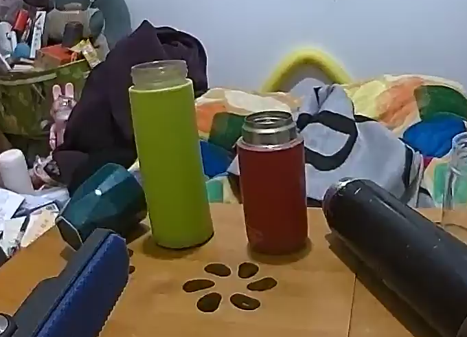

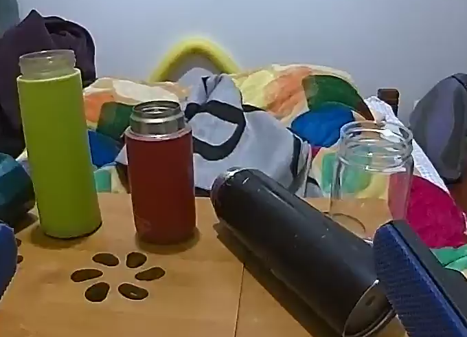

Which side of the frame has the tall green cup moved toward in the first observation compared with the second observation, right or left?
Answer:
right
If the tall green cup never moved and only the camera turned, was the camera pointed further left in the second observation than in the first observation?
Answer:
no
